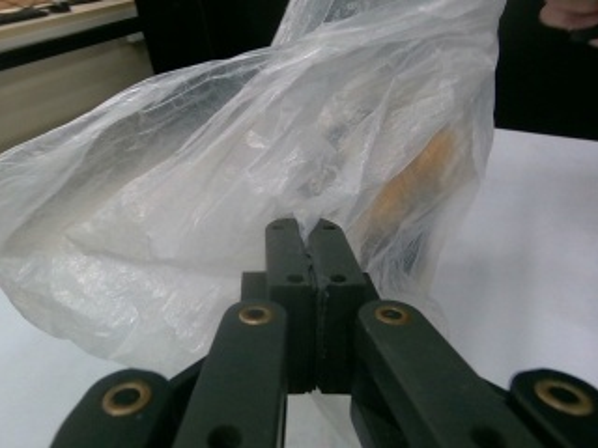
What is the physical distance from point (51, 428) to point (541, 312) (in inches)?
13.72

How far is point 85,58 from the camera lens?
5.147 feet

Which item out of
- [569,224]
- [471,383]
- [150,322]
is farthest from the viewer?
[569,224]

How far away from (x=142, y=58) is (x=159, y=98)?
195.9 cm

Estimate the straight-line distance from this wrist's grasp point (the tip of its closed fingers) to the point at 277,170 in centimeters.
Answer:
4.8

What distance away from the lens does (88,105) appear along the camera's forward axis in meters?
1.648

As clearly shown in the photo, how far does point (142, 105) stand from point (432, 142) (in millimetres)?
118

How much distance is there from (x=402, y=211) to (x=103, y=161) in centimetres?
12.2

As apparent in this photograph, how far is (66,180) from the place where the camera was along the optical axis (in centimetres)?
15.4

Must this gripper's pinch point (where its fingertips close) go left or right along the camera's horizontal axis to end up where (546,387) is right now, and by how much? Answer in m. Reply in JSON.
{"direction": "right", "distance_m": 0.035}

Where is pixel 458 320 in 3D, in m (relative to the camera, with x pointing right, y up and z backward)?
(0.116, -0.071, -0.308)

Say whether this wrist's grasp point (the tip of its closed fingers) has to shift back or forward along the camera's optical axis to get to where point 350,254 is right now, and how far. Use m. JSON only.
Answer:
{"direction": "back", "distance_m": 0.021}

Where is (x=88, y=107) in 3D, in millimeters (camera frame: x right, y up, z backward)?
(-902, 502, -1650)

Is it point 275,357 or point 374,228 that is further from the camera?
point 374,228

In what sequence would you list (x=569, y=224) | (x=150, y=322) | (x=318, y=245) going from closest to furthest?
(x=318, y=245) → (x=150, y=322) → (x=569, y=224)

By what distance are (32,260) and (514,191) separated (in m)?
0.447

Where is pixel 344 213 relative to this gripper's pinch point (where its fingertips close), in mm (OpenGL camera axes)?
(16, 10, -31)

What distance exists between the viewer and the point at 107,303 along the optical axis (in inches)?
5.51

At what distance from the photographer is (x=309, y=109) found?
6.43 inches

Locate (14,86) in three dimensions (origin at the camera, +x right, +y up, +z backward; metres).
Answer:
(-1.016, 0.492, -1.341)

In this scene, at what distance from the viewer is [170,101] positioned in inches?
6.55

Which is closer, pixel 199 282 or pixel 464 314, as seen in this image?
pixel 199 282

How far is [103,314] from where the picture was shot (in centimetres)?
13.8

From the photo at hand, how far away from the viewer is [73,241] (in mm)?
152

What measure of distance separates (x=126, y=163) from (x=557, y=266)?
0.346m

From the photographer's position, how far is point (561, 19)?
0.332m
